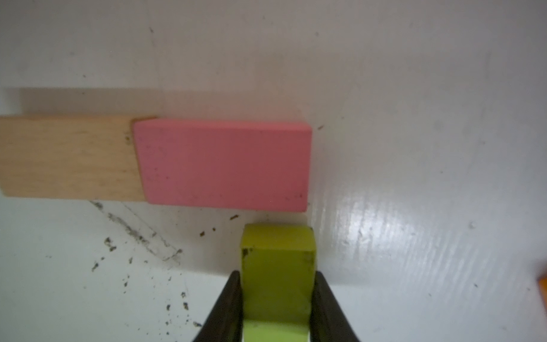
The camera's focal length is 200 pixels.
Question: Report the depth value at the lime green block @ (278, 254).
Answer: 7.5 centimetres

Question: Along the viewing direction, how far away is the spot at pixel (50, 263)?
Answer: 10.9 centimetres

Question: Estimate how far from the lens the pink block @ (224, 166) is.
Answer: 6.9 centimetres

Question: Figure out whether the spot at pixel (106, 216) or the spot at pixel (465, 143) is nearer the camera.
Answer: The spot at pixel (465, 143)

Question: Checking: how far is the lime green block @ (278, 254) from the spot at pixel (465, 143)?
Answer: 7.9 centimetres

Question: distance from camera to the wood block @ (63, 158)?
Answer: 7.4 centimetres

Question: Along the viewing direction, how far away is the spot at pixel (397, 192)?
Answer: 8.1 centimetres

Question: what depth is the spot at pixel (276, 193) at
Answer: 7.0 centimetres

